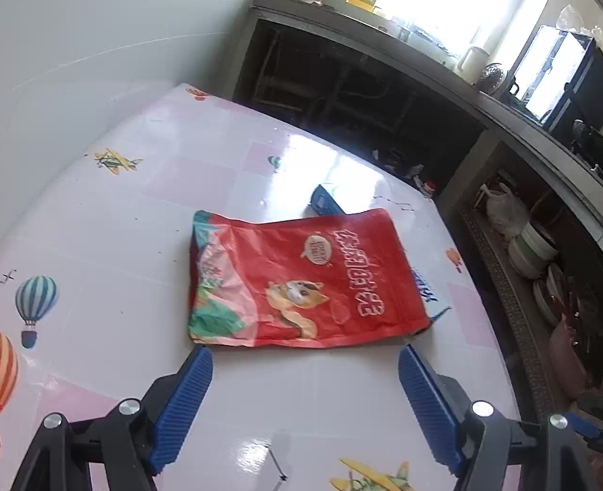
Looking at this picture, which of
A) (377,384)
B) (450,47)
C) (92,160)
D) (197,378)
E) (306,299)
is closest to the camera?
(197,378)

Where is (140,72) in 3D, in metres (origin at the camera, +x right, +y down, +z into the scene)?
(-0.292, -0.328, 0.412)

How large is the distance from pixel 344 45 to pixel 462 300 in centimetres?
103.3

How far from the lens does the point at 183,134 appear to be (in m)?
0.406

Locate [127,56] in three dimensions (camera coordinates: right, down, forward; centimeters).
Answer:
(-28.1, -32.1, 34.5)

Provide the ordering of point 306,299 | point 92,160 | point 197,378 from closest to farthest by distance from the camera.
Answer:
point 197,378 < point 306,299 < point 92,160

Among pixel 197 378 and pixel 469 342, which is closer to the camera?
pixel 197 378

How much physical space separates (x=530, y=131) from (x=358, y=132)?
0.931m

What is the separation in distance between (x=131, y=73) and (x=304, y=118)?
123.0 cm

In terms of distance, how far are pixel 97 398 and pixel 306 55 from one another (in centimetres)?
159.9

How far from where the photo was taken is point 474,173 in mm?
977

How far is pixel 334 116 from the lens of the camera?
56.53 inches

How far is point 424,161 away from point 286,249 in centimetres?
144.0

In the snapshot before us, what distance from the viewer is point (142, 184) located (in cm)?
29.6

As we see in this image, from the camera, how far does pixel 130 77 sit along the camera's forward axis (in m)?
0.385

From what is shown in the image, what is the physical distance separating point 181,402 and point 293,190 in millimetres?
338

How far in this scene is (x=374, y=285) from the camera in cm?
27.4

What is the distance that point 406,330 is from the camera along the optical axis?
0.819 feet

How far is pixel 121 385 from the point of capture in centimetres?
15.2

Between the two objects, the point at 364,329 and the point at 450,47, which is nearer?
the point at 364,329

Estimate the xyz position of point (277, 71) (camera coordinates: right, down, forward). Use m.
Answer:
(-0.131, -0.956, 1.398)

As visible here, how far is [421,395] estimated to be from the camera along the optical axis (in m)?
0.084

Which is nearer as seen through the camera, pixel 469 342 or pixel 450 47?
pixel 469 342
